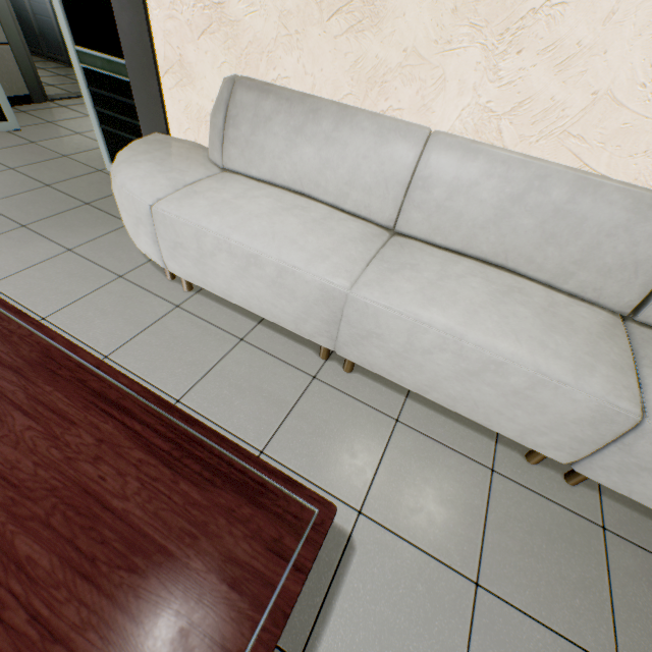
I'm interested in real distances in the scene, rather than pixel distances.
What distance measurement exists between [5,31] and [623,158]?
619cm

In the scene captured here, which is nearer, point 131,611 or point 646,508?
point 131,611

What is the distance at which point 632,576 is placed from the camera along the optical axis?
135 cm

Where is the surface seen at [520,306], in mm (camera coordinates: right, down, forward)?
(875, -90, 1470)

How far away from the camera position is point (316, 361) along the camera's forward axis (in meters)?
1.92

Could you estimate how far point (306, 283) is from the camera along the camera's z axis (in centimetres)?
156

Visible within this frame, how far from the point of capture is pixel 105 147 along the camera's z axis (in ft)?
10.1

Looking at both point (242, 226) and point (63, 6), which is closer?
point (242, 226)

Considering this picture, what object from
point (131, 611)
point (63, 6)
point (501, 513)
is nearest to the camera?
point (131, 611)

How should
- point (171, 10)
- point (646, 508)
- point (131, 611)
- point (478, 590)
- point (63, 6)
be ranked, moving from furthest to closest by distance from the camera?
1. point (63, 6)
2. point (171, 10)
3. point (646, 508)
4. point (478, 590)
5. point (131, 611)

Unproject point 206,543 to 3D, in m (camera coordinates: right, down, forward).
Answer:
(-0.29, 0.53, 0.79)

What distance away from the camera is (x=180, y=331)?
6.35 feet

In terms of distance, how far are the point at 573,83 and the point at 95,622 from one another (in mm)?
2371

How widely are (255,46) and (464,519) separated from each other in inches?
107

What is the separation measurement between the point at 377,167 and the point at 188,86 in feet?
5.08

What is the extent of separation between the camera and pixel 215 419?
5.19ft

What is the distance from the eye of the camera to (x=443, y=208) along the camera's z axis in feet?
5.47

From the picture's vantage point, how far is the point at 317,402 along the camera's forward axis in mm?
1722

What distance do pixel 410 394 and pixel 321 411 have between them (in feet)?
1.71

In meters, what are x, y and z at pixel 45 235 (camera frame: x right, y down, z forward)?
(-2.06, -0.66, 2.39)

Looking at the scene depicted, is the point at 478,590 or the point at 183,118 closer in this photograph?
the point at 478,590

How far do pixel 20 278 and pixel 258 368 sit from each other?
1656mm

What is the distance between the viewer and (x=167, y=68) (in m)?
2.24
